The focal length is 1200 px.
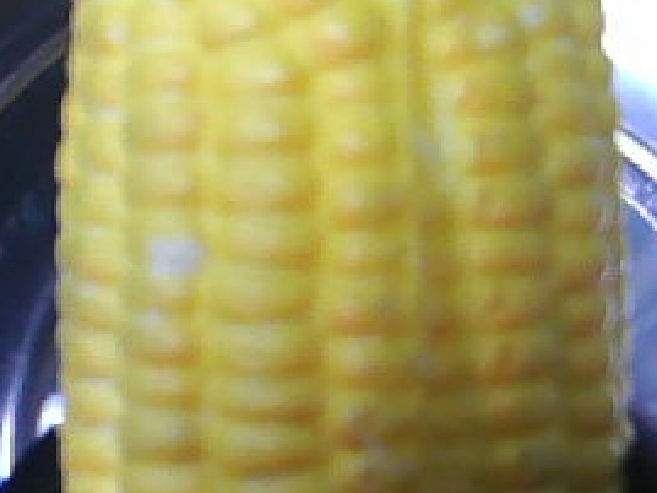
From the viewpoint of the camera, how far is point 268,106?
7.9 centimetres

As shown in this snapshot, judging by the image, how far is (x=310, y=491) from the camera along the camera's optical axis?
78 millimetres

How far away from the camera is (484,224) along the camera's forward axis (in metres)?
0.083

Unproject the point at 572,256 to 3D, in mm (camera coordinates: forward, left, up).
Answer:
(87, -17, -1)

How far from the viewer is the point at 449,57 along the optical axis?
0.082 m

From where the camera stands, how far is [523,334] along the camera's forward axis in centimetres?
8.4

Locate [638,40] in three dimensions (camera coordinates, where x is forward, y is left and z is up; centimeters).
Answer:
(19.6, -5.1, 3.4)

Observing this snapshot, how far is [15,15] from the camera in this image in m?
0.196

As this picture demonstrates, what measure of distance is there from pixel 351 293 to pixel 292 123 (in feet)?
0.038

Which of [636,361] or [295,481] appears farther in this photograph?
[636,361]

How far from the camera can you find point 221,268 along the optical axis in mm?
78

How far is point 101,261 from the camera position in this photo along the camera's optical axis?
0.083 meters

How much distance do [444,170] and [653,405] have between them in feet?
0.425

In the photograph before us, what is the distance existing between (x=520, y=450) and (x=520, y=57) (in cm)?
2.7

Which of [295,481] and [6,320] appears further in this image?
[6,320]

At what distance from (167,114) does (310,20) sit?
0.011 meters

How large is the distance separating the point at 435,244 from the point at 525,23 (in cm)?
1.8

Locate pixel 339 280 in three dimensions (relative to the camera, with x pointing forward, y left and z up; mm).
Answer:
(79, -1, -2)

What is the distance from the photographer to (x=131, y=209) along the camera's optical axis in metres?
0.081

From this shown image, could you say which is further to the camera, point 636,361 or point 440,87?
point 636,361
